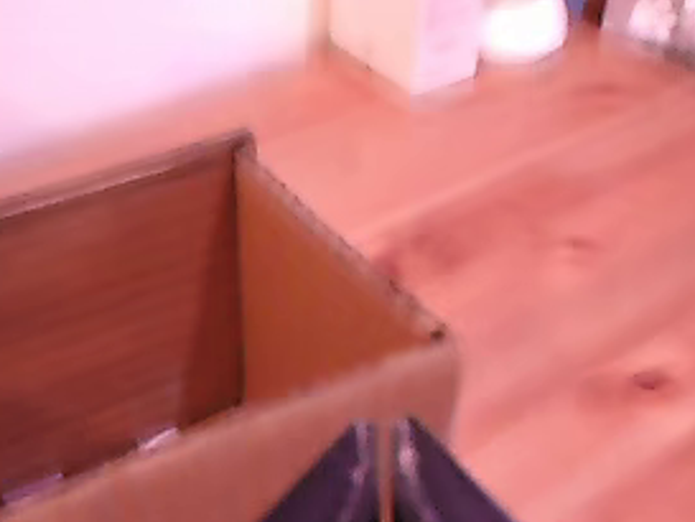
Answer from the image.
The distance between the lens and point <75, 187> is 13.2 inches.
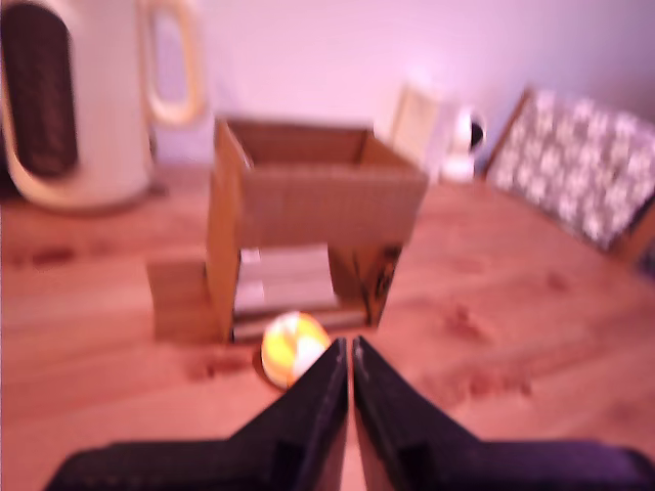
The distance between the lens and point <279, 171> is 12.9 inches.
